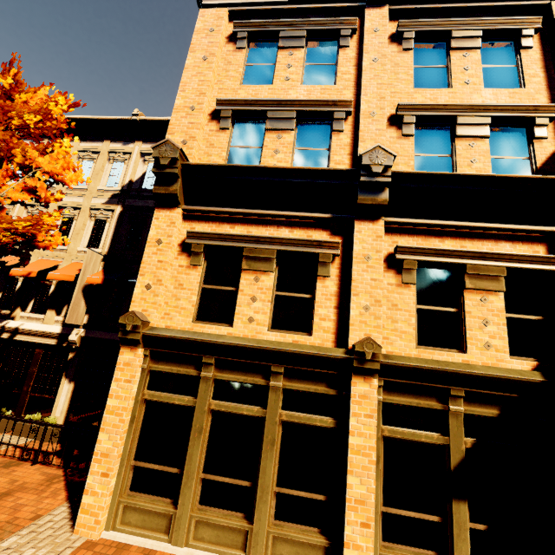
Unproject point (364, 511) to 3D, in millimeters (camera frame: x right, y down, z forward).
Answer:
(1542, 4135, 4910)

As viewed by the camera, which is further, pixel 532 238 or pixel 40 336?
pixel 40 336

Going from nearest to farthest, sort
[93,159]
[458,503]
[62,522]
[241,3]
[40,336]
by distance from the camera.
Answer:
[458,503] → [62,522] → [241,3] → [40,336] → [93,159]

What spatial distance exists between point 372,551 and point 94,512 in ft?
16.9

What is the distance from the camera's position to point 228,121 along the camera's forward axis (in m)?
7.76

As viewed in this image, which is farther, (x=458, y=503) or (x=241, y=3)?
(x=241, y=3)

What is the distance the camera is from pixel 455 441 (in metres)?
5.20

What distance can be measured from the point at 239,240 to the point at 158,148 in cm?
304

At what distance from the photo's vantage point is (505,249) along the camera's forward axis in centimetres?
623

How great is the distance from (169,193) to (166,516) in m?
6.92

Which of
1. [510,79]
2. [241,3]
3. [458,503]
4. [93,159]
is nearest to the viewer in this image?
[458,503]

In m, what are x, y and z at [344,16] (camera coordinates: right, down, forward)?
(2.06, -8.02, 8.52)

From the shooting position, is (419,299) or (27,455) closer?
(419,299)

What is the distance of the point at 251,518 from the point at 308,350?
11.0 ft

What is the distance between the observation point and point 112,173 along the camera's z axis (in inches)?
512

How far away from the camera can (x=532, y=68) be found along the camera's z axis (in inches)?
294

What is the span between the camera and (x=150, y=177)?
12.7 metres

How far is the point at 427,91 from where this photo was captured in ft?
24.9

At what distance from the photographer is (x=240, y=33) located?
28.0 ft

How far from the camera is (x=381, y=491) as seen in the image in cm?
521

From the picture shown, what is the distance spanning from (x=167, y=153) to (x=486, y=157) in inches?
309

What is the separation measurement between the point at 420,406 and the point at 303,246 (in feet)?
13.4

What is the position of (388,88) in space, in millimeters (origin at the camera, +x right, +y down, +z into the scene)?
(3086, -5289, 7746)
